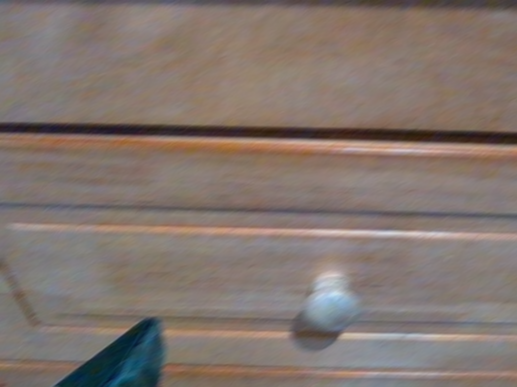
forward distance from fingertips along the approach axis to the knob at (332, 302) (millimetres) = 104
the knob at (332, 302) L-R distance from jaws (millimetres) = left 5
